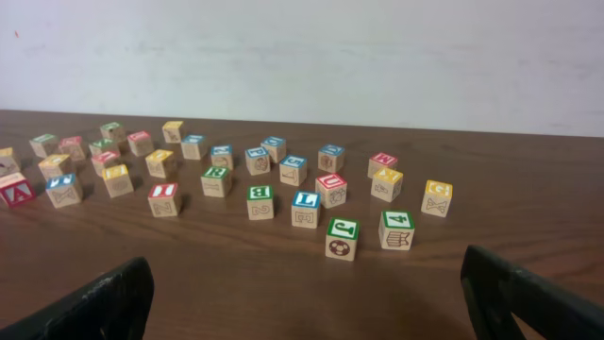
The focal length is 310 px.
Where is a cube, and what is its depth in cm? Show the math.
Position in the image: (343, 229)
Endpoints: (338, 259), (345, 219)
Apparent size = √((345 - 338)² + (259 - 219)²) = 41 px
True size ≈ 4.2 cm
Distance = focal length × true size / apparent size = 310 × 4.2 / 41 = 31.8 cm
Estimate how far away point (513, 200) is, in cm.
40.1
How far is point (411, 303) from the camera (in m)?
0.273
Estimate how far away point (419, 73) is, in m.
0.551
